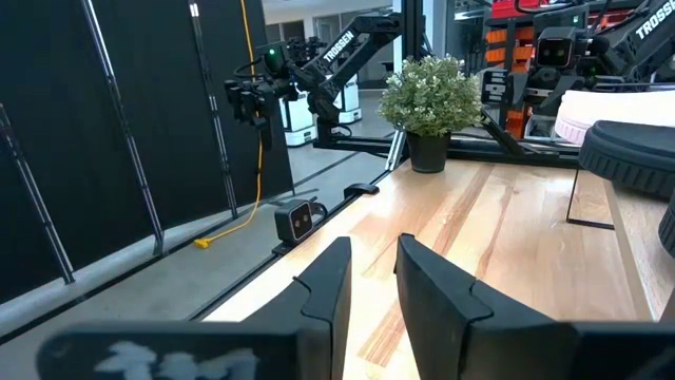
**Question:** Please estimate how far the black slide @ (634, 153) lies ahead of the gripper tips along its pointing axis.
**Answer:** about 9.1cm

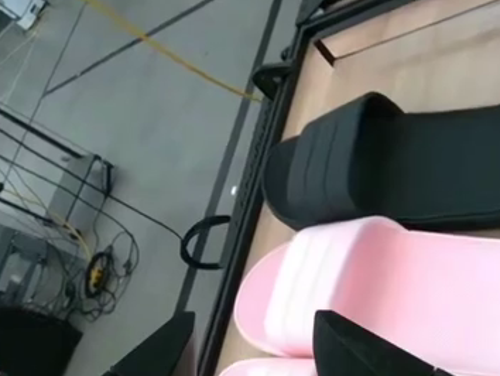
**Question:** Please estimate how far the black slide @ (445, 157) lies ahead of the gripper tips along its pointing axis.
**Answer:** about 20.5cm

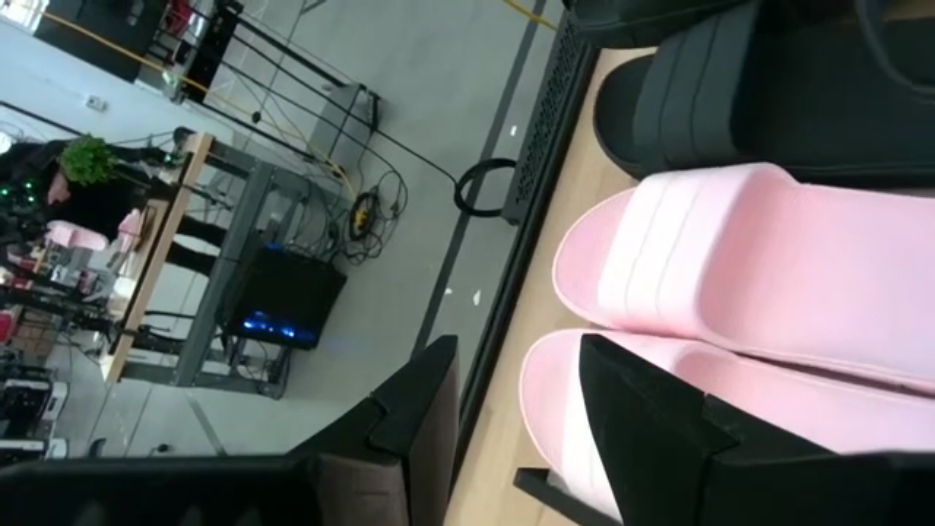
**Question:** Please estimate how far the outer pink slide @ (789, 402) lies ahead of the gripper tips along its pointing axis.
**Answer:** about 8.0cm

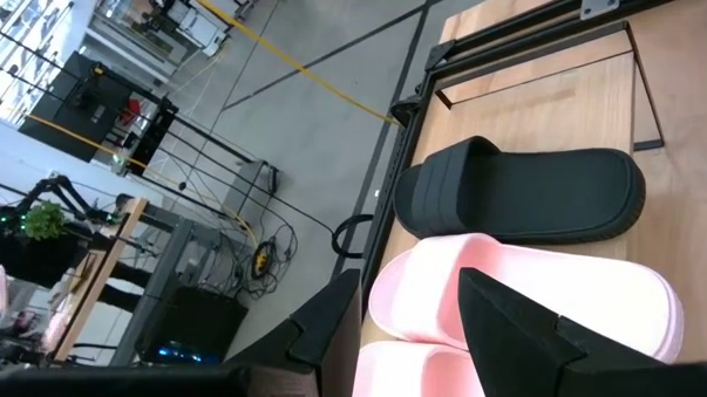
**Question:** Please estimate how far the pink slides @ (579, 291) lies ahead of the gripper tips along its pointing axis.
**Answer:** about 12.9cm

